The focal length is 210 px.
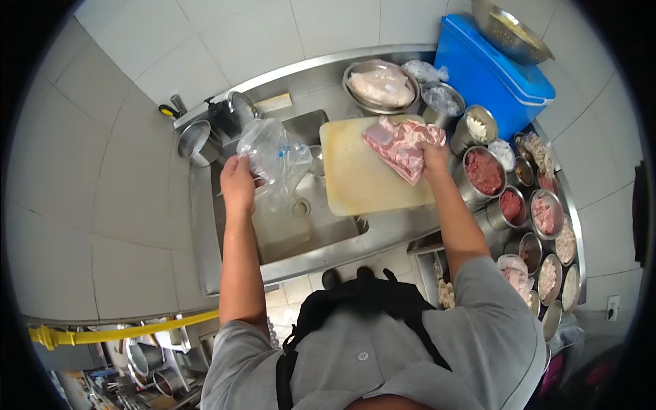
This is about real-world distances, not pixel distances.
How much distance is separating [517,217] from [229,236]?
81.9cm

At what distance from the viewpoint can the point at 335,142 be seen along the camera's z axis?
2.156 feet

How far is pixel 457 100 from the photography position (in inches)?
23.82

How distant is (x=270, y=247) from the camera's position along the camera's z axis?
37.46 inches

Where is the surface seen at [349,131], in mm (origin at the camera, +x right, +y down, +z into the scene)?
(71, -277, 670)

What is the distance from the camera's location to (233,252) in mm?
326

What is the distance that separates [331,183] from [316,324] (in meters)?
0.434

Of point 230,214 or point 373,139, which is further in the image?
point 373,139

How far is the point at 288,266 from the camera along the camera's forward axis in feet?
2.063

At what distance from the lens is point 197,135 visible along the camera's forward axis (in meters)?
0.720

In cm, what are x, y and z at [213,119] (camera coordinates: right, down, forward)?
(-45.4, -37.1, 68.1)

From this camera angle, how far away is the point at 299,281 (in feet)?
4.356

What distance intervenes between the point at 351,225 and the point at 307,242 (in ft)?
0.704

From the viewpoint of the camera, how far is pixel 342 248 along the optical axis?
62.5 cm

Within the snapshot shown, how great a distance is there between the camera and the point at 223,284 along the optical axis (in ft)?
1.065

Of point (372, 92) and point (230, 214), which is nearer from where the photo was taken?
point (230, 214)

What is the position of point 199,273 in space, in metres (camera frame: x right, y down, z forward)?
(-0.454, 0.214, 0.620)

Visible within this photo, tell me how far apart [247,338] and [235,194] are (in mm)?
236

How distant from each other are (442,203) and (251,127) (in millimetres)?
440

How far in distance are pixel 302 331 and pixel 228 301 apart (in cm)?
14.7

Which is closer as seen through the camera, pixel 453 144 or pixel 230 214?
pixel 230 214
